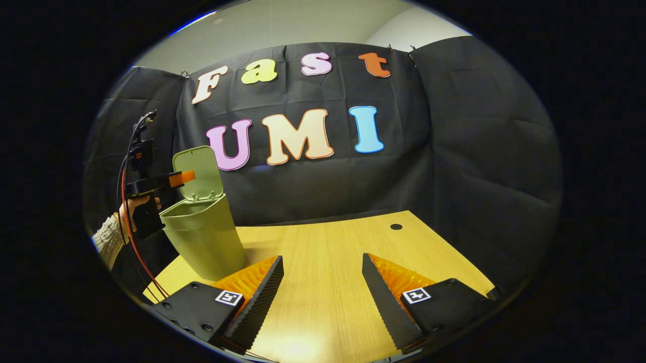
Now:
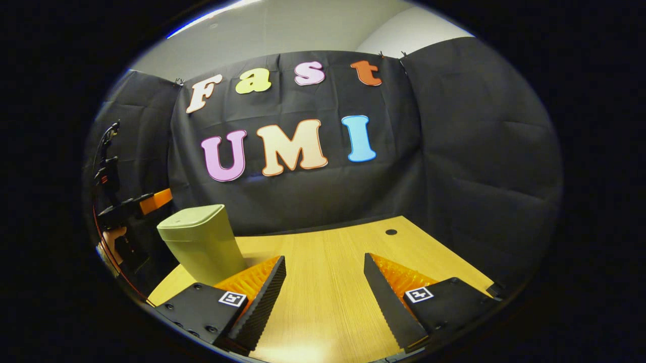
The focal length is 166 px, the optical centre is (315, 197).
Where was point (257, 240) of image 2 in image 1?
[259, 230]
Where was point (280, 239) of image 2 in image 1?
[282, 230]
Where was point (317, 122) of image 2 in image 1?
[323, 111]
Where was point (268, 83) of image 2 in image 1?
[274, 74]
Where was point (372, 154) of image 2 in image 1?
[380, 146]
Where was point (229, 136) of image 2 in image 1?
[234, 125]
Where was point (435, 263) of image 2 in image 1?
[437, 261]
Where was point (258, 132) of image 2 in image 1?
[263, 121]
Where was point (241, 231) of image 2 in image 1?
[245, 220]
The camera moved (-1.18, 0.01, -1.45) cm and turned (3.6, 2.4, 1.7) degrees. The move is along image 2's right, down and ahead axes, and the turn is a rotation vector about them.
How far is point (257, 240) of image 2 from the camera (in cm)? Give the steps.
In image 1: (259, 230)
Lens distortion: too large to triangulate
Depth ≈ 78.0 cm
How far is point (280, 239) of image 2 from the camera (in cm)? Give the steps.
In image 1: (282, 230)
Lens distortion: too large to triangulate
Depth ≈ 77.7 cm
